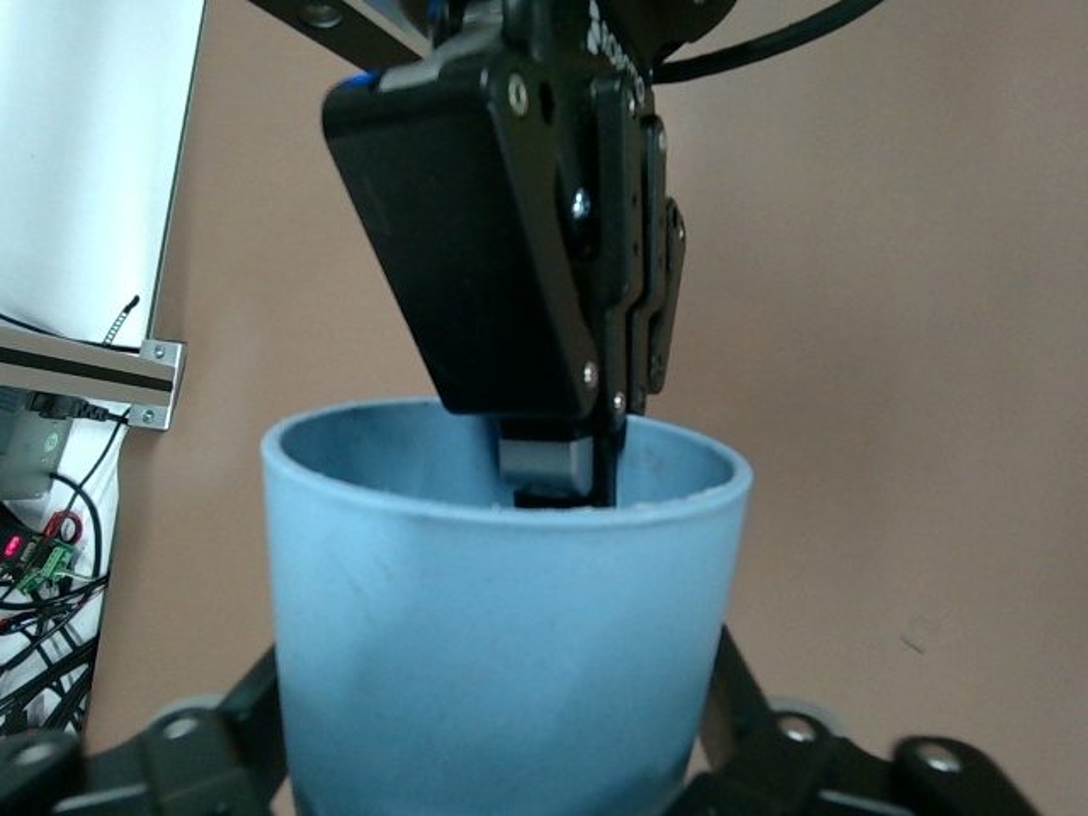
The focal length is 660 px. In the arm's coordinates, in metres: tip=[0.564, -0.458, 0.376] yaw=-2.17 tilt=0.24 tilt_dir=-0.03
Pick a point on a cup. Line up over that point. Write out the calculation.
Cup: at (485, 655)
Where the gripper would land: (508, 664)
Error right in the picture ~ 0.011 m (measured in the arm's xy plane; from this camera angle, the point appears left of the landing spot)
Error up in the picture ~ 0.020 m
Picture right, in the arm's axes = (cos(yaw), sin(yaw)) = (cos(-2.17), sin(-2.17)) = (-0.564, -0.826)
Picture up, in the arm's axes = (-sin(yaw), cos(yaw)) = (0.826, -0.564)
Move = error right * picture right + error up * picture up = 0.011 * (-0.564, -0.826) + 0.020 * (0.826, -0.564) = (0.010, -0.020) m
Goal = tip + move = (0.564, -0.458) + (0.010, -0.020) = (0.574, -0.478) m
Length of the move = sqrt(0.010**2 + (-0.020)**2) = 0.022 m
Already lined up (within 0.02 m)? 0.022 >= 0.02, so no
